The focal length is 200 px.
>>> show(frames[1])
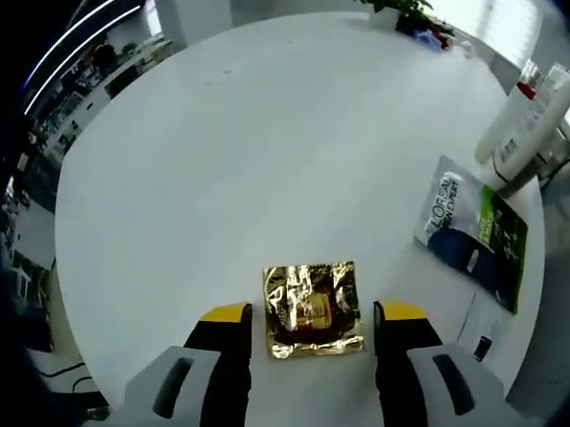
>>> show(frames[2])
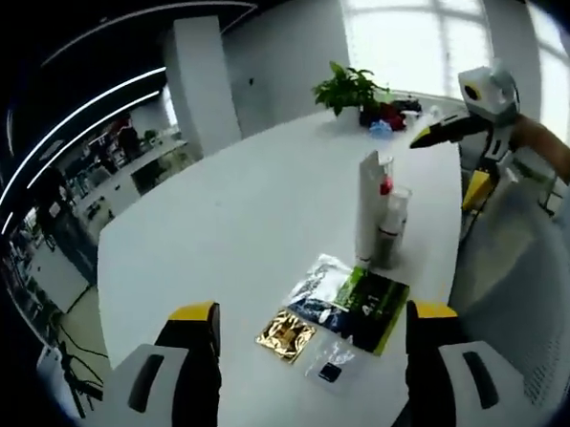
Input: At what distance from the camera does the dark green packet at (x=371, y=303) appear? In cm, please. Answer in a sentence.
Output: The range from the camera to the dark green packet at (x=371, y=303) is 24.4 centimetres.
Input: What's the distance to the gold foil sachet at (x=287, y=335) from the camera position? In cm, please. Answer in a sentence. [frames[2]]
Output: In camera coordinates, the gold foil sachet at (x=287, y=335) has a depth of 23.9 centimetres.
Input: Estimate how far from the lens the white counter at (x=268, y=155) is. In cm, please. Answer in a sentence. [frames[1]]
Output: The camera is separated from the white counter at (x=268, y=155) by 18.4 centimetres.
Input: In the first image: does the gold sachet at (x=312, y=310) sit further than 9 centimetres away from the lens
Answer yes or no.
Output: yes
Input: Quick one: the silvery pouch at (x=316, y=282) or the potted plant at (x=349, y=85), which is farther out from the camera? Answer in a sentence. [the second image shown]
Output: Of the potted plant at (x=349, y=85) and the silvery pouch at (x=316, y=282), the more distant from the viewpoint is the potted plant.
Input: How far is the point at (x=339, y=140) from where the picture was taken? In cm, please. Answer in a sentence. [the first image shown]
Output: Measured from the camera, the point at (x=339, y=140) is 18.5 centimetres away.
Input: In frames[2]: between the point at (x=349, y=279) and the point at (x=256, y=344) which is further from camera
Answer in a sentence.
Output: Of the point at (x=349, y=279) and the point at (x=256, y=344), the one with the larger depth is the point at (x=349, y=279).
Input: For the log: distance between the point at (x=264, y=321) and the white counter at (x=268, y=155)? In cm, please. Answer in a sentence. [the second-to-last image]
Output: The segment joining the point at (x=264, y=321) and the white counter at (x=268, y=155) has a length of 14.1 centimetres.
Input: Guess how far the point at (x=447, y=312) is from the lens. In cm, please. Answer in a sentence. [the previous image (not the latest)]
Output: Measured from the camera, the point at (x=447, y=312) is 10.3 centimetres away.
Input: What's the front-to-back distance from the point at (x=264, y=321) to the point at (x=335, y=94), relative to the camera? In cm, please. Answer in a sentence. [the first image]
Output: The additional distance from the camera to the point at (x=335, y=94), beyond the point at (x=264, y=321), is 10.4 centimetres.
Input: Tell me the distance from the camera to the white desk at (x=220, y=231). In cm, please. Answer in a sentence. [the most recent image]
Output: Measured from the camera, the white desk at (x=220, y=231) is 46.0 centimetres away.
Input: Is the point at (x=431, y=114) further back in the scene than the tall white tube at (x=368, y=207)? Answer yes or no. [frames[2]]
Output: yes
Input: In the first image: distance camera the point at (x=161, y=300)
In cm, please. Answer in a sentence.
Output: The depth at the point at (x=161, y=300) is 13.3 centimetres.
